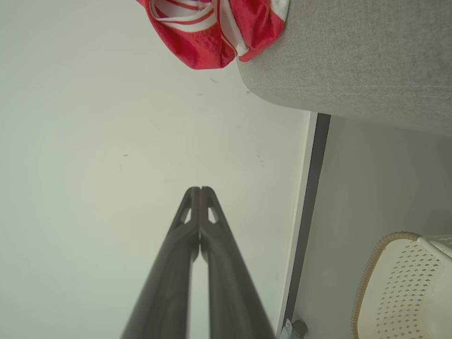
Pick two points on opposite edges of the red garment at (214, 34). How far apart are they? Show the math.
Physical size: about 12.3 cm
Edges: (158, 34), (279, 34)
Size in the image = 279 - 158 = 121 px
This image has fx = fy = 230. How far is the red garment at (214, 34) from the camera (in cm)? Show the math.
Depth = focal length * physical size / size in the image = 230 * 12.3 / 121 = 23.4 cm
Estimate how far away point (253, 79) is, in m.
0.372
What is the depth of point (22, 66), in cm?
50.4
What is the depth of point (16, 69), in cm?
50.4
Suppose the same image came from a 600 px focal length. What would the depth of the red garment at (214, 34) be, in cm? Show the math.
Depth = focal length * physical size / size in the image = 600 * 12.3 / 121 = 61.0 cm
